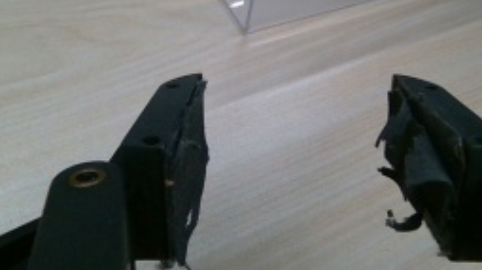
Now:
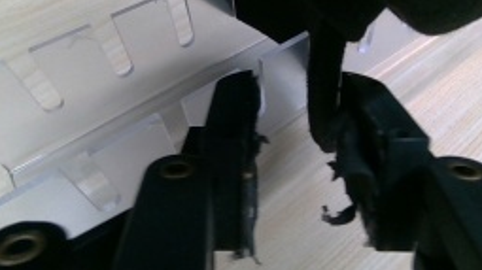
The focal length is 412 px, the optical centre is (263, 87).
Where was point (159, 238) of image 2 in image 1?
on the gripper
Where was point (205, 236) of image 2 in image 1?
on the gripper
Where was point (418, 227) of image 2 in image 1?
on the gripper
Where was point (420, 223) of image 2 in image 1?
on the gripper
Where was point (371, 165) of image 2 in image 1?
on the gripper
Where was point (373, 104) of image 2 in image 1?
on the gripper
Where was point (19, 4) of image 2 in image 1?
out of view
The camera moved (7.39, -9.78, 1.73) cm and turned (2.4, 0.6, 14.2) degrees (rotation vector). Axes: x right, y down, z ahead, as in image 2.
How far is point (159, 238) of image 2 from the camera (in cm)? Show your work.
In image 1: it moves with the camera, so can't triangulate
Depth ≈ 5.8 cm
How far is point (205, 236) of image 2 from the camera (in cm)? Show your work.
In image 1: it moves with the camera, so can't triangulate
Depth ≈ 5.8 cm
